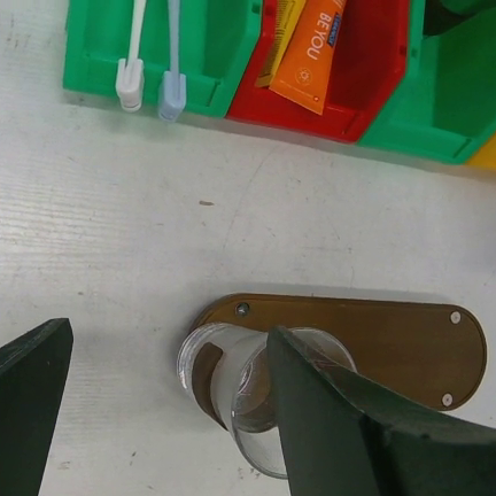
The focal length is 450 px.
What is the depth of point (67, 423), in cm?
33.9
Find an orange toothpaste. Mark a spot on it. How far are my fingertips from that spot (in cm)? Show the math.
Where the fingertips would meet: at (167, 332), depth ≈ 14.9 cm
Orange toothpaste: at (303, 74), depth ≈ 34.3 cm
Ahead = object depth − fingertip depth = 34.3 − 14.9 = 19.4 cm
Right of the fingertips ≈ 9.8 cm
Down from the fingertips ≈ -17.5 cm
Straight-line distance = √(ahead² + right² + down²) = √(19.4² + 9.8² + (-17.5)²) = 27.9 cm
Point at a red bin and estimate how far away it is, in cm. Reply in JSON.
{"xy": [370, 62], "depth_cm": 35.3}
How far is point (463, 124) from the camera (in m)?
0.407
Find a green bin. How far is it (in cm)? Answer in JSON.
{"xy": [458, 91], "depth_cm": 41.4}
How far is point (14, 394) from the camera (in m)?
0.103
